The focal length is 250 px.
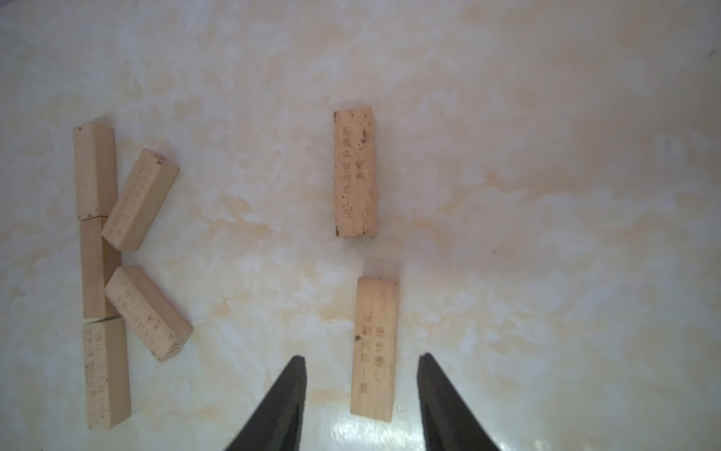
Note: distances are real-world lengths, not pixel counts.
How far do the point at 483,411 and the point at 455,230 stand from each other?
0.100m

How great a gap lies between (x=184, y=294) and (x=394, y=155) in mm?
190

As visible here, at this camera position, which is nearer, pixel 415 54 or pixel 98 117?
pixel 415 54

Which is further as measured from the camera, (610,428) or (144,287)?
(144,287)

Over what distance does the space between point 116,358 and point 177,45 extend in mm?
247

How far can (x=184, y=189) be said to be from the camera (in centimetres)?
20.5

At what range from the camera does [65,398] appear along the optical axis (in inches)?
8.86

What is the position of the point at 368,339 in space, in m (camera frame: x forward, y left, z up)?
(0.153, -0.007, -0.064)

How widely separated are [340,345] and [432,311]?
6.5cm

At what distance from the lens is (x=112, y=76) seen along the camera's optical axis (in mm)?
230

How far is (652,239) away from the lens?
133 millimetres

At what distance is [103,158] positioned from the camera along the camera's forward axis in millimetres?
214

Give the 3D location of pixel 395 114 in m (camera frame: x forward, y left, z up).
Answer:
(0.169, -0.026, 0.070)

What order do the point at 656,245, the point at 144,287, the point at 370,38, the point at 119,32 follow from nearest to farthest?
the point at 656,245 → the point at 370,38 → the point at 144,287 → the point at 119,32

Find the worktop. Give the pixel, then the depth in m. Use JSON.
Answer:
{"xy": [546, 234], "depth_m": 0.145}

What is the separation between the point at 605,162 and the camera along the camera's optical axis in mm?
140

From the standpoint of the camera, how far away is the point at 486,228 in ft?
0.499

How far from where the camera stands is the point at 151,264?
21.0 cm
